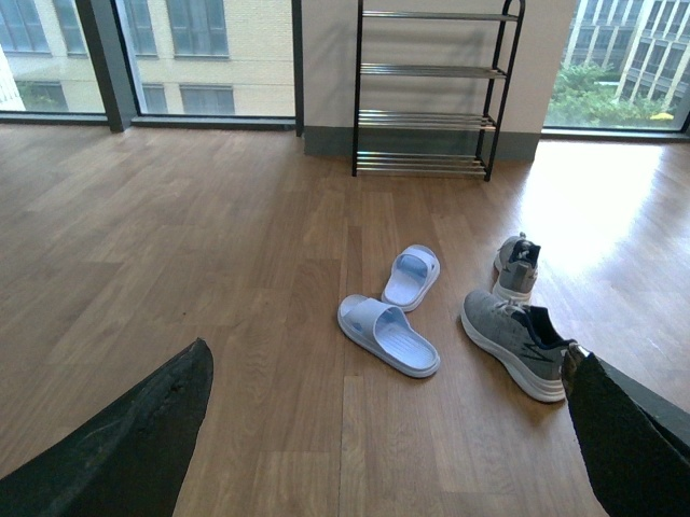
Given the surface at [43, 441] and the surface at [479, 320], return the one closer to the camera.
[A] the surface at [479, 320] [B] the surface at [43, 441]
B
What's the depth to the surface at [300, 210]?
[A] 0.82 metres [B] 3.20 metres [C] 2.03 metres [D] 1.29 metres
D
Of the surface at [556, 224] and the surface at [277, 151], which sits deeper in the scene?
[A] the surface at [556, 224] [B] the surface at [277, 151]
B
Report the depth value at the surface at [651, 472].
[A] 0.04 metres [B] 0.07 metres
B
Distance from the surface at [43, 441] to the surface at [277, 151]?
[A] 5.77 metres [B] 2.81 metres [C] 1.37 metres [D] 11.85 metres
C
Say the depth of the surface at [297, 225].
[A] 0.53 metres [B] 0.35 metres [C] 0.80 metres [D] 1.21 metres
D
